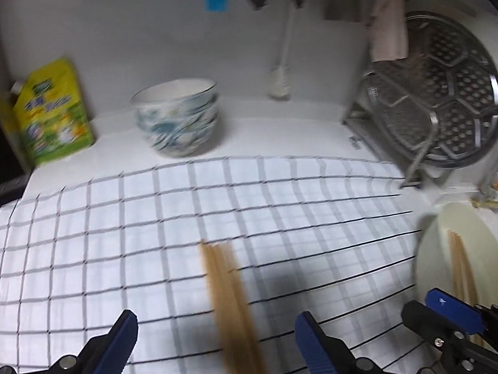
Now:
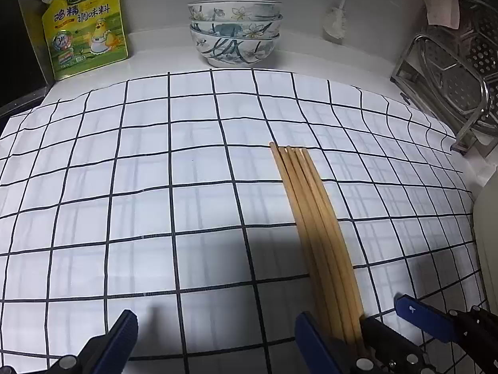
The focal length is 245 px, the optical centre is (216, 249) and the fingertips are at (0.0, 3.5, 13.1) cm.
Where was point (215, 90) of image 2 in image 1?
[157, 189]
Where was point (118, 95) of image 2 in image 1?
[83, 199]
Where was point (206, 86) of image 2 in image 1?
[150, 187]
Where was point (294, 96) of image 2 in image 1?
[225, 183]
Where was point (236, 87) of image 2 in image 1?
[174, 184]
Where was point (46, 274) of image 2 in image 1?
[46, 350]
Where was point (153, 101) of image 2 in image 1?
[110, 206]
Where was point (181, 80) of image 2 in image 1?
[132, 180]
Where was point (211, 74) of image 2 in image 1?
[155, 172]
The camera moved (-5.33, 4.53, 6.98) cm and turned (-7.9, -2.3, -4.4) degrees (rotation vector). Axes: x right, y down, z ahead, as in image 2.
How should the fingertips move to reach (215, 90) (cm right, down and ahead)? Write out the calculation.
Same point in image 1: (157, 189)
Lens distortion: too large to triangulate
Depth by eye ~ 21.5 cm
Right of the camera ~ -0.1 cm
Down from the camera ~ -16.5 cm
Offset = (right, down, depth) - fingertips = (-0.1, -16.5, 21.5) - (0.0, 3.5, 13.1) = (-0.1, -20.0, 8.4) cm
Between the fingers? no
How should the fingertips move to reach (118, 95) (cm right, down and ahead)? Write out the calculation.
Same point in image 1: (83, 199)
Lens distortion: too large to triangulate
Depth by eye ~ 20.8 cm
Right of the camera ~ -10.5 cm
Down from the camera ~ -16.3 cm
Offset = (right, down, depth) - fingertips = (-10.5, -16.3, 20.8) - (0.0, 3.5, 13.1) = (-10.5, -19.8, 7.7) cm
Between the fingers? no
